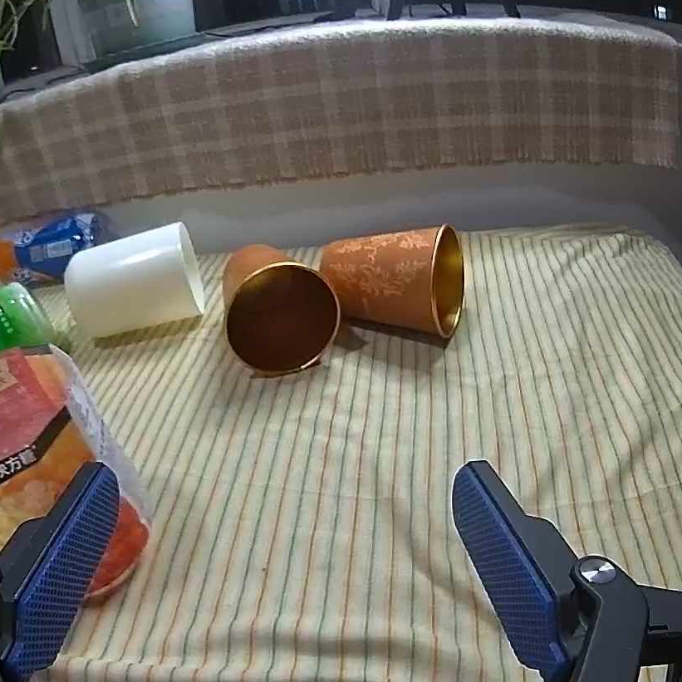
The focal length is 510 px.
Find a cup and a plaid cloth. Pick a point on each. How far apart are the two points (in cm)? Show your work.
Cup: at (284, 312), depth: about 33.1 cm
Plaid cloth: at (362, 98), depth: about 40.6 cm
Offset across the image: about 20.0 cm
Depth offset = 40.6 - 33.1 = 7.5 cm
Total distance = sqrt(offset across the image^2 + depth offset^2) = sqrt(20.0^2 + 7.5^2) = 21.4 cm
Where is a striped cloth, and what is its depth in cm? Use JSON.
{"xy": [302, 676], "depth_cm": 16.8}
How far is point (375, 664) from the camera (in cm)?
16.6
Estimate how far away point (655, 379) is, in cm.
25.4
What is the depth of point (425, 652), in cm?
16.6
